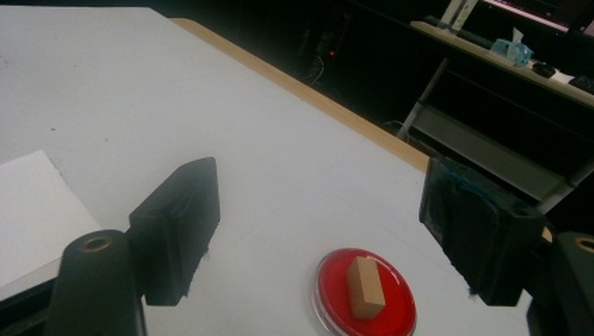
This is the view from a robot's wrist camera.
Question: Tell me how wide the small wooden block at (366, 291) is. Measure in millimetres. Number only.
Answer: 23

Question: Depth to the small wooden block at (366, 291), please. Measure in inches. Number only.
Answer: 7.7

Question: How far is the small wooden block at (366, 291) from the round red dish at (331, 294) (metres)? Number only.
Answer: 0.028

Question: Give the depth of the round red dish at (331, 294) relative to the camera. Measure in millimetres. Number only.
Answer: 213

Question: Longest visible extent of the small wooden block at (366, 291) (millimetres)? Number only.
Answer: 40

